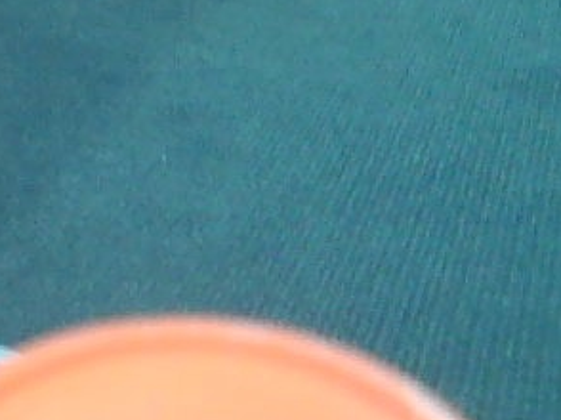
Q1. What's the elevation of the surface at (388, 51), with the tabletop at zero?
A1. 0 millimetres

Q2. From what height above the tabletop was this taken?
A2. 129 millimetres

